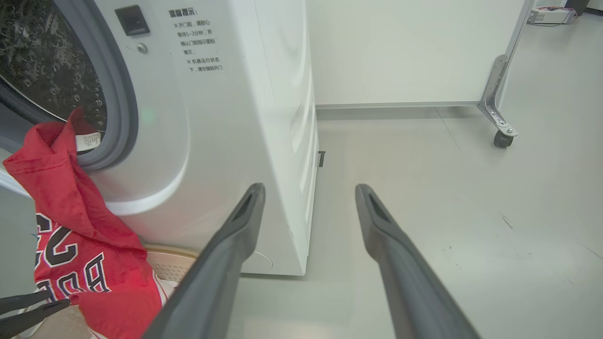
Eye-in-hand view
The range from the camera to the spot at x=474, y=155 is 67.0 cm.
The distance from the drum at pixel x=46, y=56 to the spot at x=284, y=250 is 59.4 cm.
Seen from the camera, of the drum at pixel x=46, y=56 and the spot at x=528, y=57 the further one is the spot at x=528, y=57.
